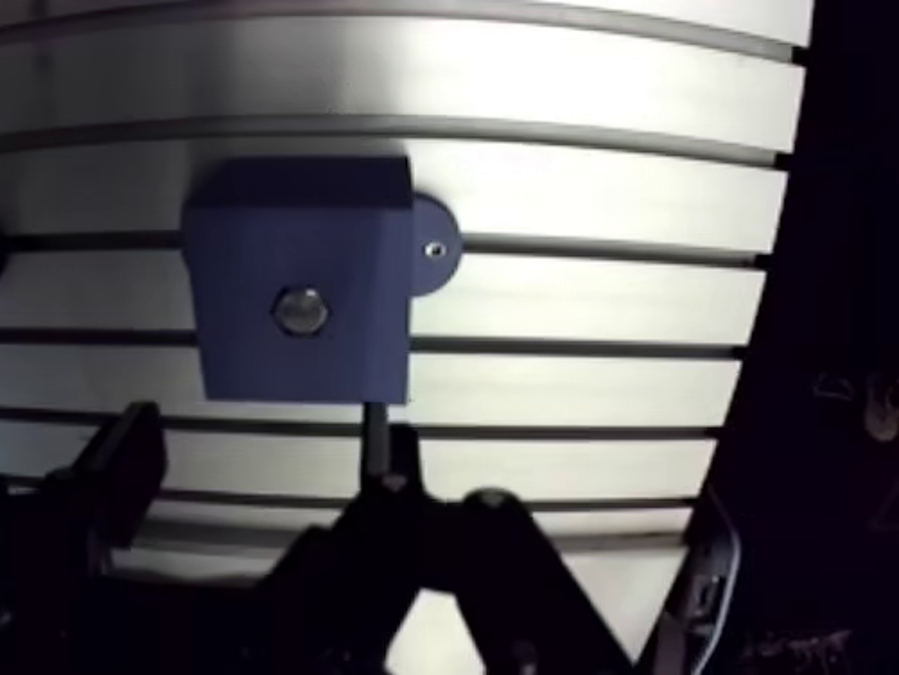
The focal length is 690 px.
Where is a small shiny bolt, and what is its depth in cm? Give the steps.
Pixel: (298, 309)
Edges: (273, 312), (329, 312)
Span in pixels = 329 − 273 = 56 px
Real span ≈ 1.9 cm
Distance = focal length × real span ÷ span in pixels = 690 × 1.9 ÷ 56 = 23.4 cm
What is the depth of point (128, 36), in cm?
24.5
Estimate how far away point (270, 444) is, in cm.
34.7
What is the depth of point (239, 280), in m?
0.225
